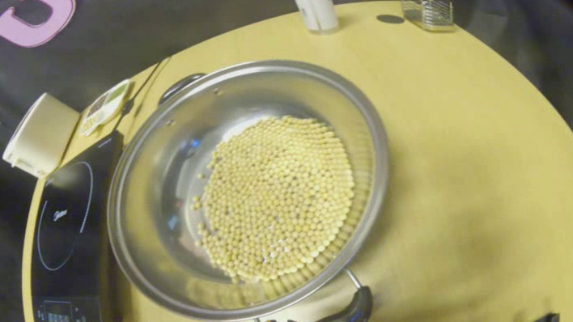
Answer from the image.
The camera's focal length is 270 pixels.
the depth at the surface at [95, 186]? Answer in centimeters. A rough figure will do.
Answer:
30 cm
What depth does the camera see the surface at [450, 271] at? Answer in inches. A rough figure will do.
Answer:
7 in
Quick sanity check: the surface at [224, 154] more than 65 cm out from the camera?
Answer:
no
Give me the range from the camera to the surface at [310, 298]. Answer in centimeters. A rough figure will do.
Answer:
20 cm
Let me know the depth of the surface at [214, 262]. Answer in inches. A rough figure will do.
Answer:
9 in
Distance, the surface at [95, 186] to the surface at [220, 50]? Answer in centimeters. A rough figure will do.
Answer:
39 cm
